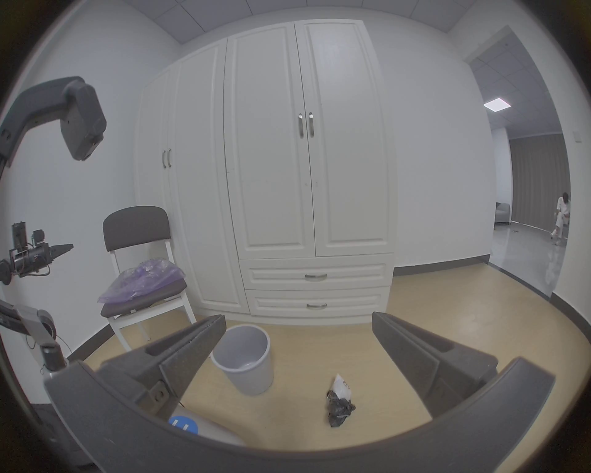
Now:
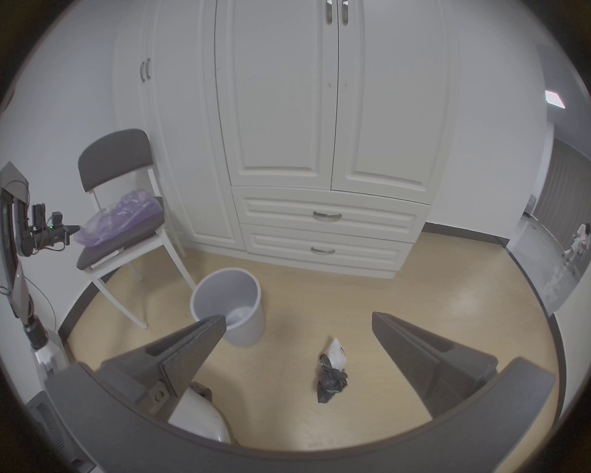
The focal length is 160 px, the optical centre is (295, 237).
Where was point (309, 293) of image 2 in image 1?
[310, 344]
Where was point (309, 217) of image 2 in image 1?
[302, 280]
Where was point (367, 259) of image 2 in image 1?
[355, 307]
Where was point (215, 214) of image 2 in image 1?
[224, 282]
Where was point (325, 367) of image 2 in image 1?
[332, 399]
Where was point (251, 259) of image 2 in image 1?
[255, 321]
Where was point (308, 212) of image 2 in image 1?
[301, 275]
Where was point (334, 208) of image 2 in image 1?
[320, 270]
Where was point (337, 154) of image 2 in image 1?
[316, 231]
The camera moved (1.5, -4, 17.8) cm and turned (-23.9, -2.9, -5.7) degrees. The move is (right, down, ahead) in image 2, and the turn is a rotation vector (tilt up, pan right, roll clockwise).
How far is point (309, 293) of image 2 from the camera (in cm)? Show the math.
Match in image 1: (310, 344)
Lens distortion: too large to triangulate
Depth ≈ 72.9 cm
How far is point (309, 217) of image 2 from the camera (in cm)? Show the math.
Match in image 1: (302, 280)
Lens distortion: small
With the camera's turn undone = (302, 280) rotated by (23.9, 2.9, 5.7) degrees = (309, 213)
Disparity in y = 213 - 217 = -4 px, too small to triangulate
Depth ≈ 63.5 cm
